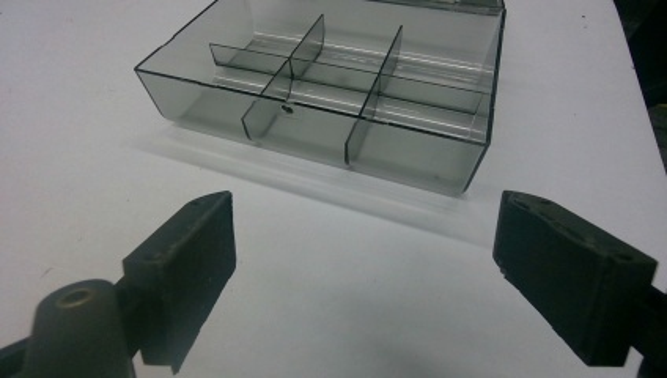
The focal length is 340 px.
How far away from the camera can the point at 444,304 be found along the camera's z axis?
14.3cm

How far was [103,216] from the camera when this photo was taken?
0.586 feet

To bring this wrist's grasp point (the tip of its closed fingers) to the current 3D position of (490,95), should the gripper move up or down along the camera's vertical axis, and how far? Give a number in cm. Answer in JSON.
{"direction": "up", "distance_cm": 5.1}

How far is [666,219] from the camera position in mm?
164

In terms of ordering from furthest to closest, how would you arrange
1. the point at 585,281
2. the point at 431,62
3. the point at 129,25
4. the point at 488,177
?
1. the point at 129,25
2. the point at 431,62
3. the point at 488,177
4. the point at 585,281

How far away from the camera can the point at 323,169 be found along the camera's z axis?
19.2 cm

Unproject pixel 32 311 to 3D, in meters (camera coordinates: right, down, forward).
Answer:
(-0.131, 0.054, 0.149)

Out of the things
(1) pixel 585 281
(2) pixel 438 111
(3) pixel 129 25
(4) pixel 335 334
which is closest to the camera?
(1) pixel 585 281

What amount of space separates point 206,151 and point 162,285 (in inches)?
6.09

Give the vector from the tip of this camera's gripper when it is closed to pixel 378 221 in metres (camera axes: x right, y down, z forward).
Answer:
(0.014, 0.010, 0.058)

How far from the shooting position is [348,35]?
0.256 metres

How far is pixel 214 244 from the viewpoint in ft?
0.275

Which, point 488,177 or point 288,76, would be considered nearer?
point 488,177

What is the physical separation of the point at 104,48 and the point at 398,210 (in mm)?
287

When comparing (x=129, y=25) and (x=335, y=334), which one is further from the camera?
(x=129, y=25)

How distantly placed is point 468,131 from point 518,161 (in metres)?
0.032

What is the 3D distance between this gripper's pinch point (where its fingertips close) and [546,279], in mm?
55

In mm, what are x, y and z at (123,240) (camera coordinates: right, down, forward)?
(-104, 26, 169)

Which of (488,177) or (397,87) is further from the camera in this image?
(397,87)

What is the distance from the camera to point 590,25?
0.896 feet

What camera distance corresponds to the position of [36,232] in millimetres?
174

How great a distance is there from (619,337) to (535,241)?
2.3 cm

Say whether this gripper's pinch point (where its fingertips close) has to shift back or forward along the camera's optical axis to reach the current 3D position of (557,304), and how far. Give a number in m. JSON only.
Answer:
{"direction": "back", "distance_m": 0.040}

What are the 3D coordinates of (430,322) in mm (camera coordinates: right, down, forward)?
(40, 55, 139)

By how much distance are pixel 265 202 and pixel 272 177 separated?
0.057 ft

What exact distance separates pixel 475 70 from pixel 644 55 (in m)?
1.165

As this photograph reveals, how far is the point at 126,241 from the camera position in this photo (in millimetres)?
168
